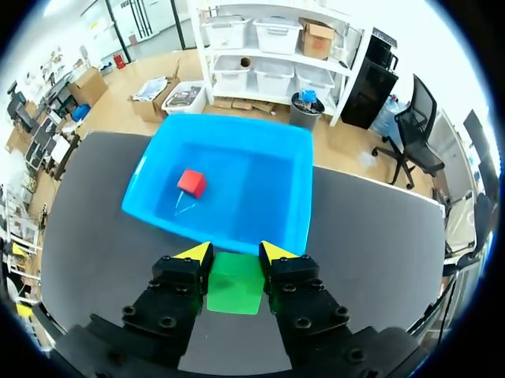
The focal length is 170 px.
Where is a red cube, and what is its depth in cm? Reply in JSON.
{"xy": [191, 183], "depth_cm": 22.5}
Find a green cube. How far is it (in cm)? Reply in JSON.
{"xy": [235, 294], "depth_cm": 8.4}
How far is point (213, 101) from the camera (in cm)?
136.6
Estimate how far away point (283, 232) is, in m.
0.22
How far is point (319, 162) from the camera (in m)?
1.09
